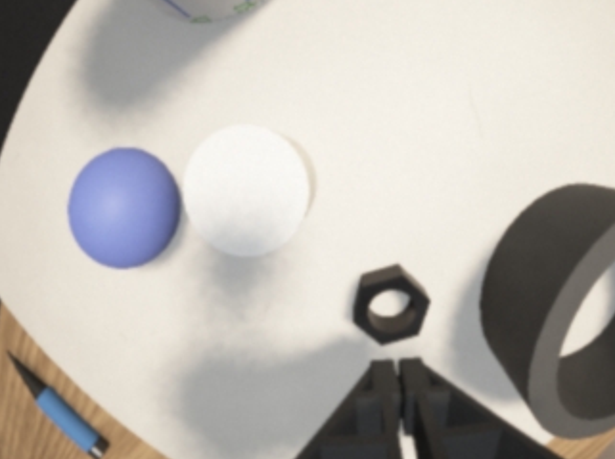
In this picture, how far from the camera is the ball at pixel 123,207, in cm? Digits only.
9.3
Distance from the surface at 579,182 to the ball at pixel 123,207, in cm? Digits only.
16.7
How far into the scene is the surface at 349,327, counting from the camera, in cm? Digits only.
13.4
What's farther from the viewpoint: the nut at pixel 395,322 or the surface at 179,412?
surface at 179,412
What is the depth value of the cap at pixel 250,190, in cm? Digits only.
9.8
